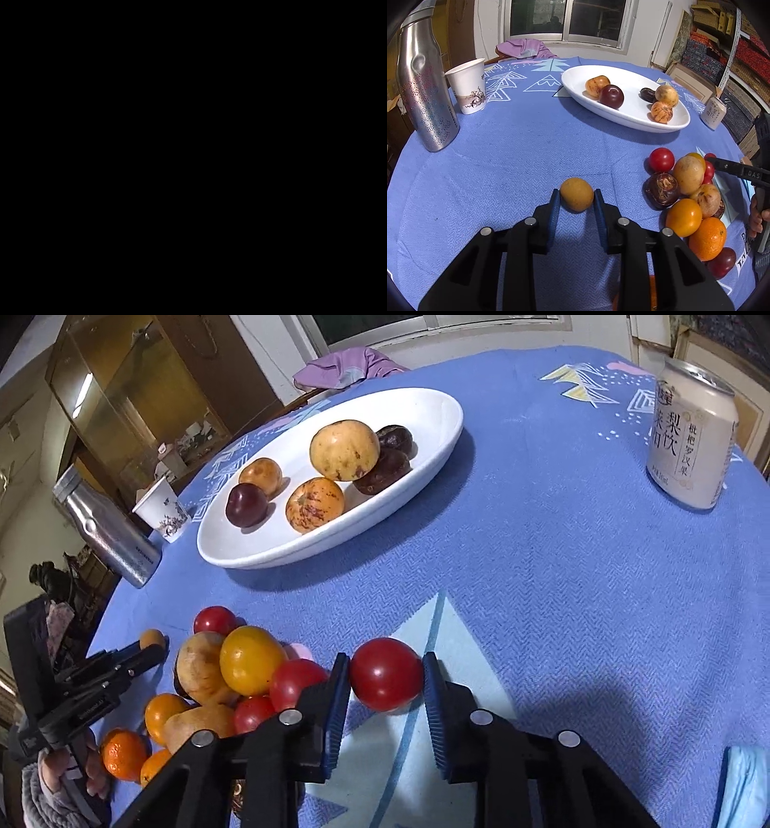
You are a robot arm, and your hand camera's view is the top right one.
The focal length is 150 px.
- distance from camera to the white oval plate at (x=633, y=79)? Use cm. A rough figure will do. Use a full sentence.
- Measured from the camera, the white oval plate at (x=633, y=79) is 32 cm away.
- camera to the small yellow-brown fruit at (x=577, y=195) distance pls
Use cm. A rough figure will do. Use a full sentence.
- The small yellow-brown fruit at (x=577, y=195) sits 11 cm from the camera.
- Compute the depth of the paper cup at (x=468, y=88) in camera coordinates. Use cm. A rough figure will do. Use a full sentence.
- In camera coordinates, the paper cup at (x=468, y=88) has a depth of 16 cm.
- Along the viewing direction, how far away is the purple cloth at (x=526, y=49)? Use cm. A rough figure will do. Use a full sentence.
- The z-distance from the camera to the purple cloth at (x=526, y=49) is 74 cm.
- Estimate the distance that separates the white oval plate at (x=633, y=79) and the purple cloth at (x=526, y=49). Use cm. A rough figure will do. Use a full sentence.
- The vector from the white oval plate at (x=633, y=79) to the purple cloth at (x=526, y=49) has a length of 82 cm.
